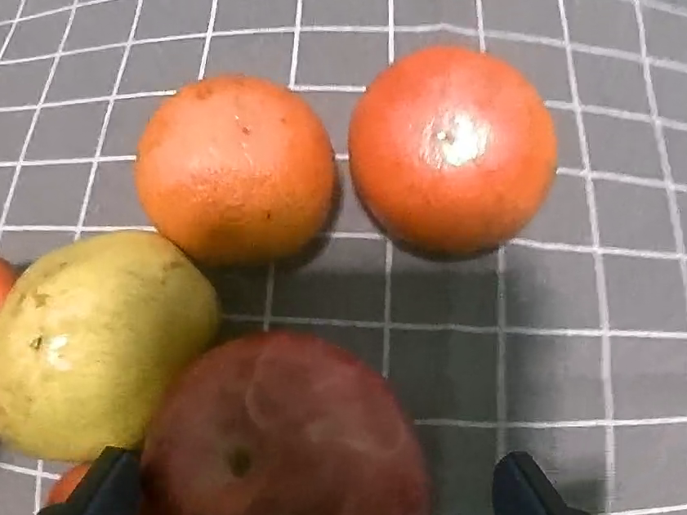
- If a robot mixed up left and right and fetched what it thought was the left one of the redder round citrus at pixel <451, 146> and the pale orange citrus at pixel <234, 177> in this image, which would it bring, the redder round citrus at pixel <451, 146> or the pale orange citrus at pixel <234, 177>?
- The redder round citrus.
- If the large dark red apple-like fruit at pixel <287, 474> slid into the redder round citrus at pixel <451, 146>, which way would the redder round citrus at pixel <451, 146> get knocked from the camera's view, left or right?
- Right.
